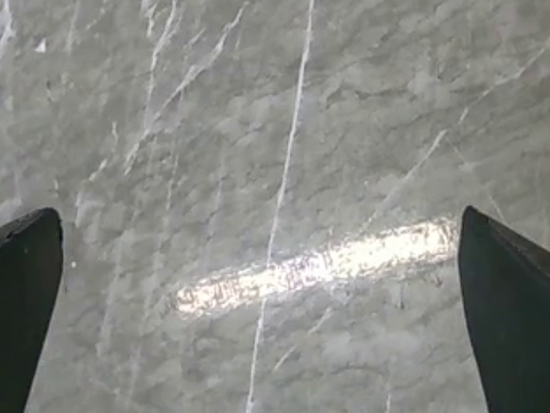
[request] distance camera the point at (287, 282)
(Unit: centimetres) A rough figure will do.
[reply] 37 centimetres
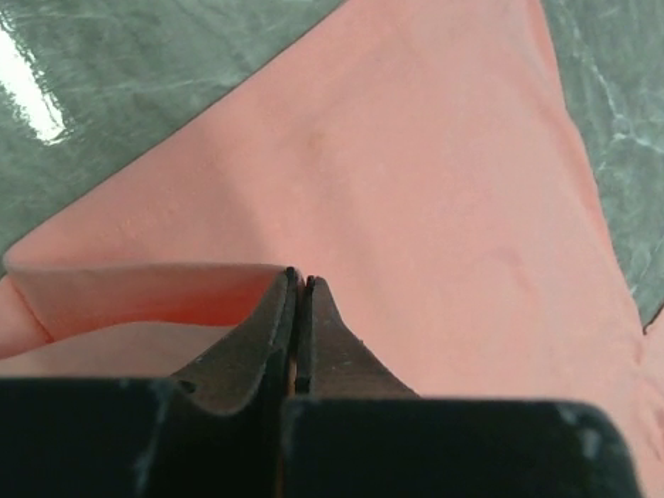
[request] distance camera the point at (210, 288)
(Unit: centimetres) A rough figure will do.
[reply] 24 centimetres
